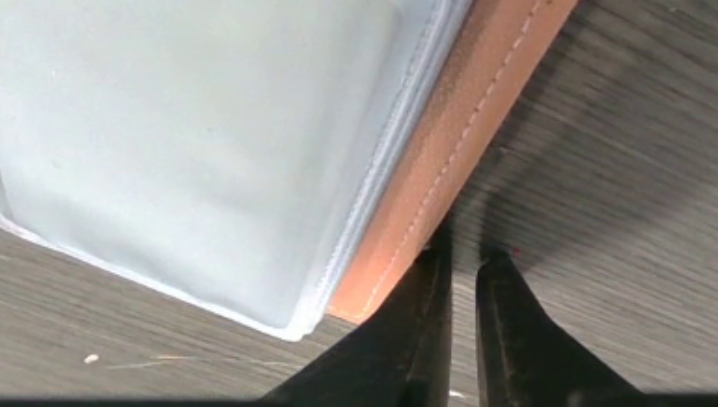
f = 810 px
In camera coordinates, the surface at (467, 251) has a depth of 5.7 in.
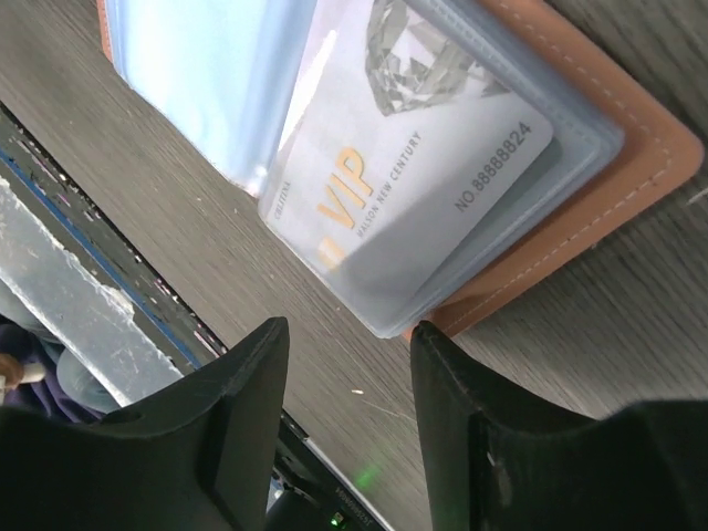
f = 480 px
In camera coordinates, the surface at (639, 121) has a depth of 3.2 in.
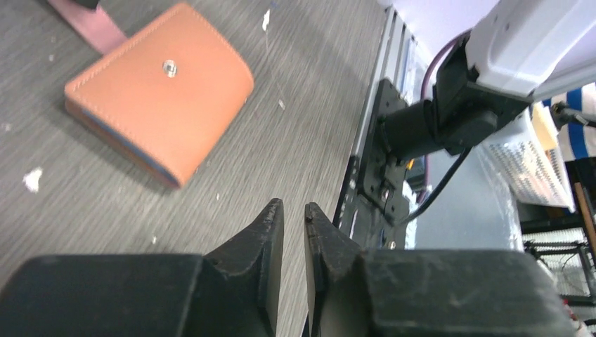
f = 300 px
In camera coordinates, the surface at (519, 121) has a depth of 23.5 in.
